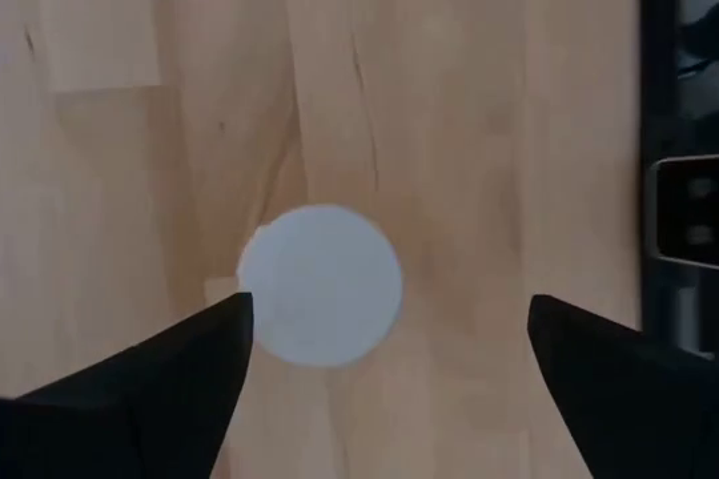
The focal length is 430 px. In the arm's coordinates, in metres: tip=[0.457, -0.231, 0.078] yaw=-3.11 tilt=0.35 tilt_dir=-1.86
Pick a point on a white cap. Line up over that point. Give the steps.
White cap: at (321, 282)
Going straight down, the gripper lands at: (392, 310)
Gap right in the image ≈ -0.020 m
Gap up in the image ≈ 0.008 m
Image right, in the arm's axes = (cos(yaw), sin(yaw)) = (cos(-3.11), sin(-3.11)) = (-1.000, -0.032)
Image up, in the arm's axes = (-sin(yaw), cos(yaw)) = (0.032, -1.000)
Move = gap right × image right + gap up × image up = -0.020 × (-1.000, -0.032) + 0.008 × (0.032, -1.000) = (0.020, -0.007) m
Goal = tip + move = (0.457, -0.231) + (0.020, -0.007) = (0.477, -0.238) m
Length of the move = √(0.020² + (-0.007)²) = 0.021 m
Lined up already (within 0.02 m)? 0.021 ≥ 0.02, so no
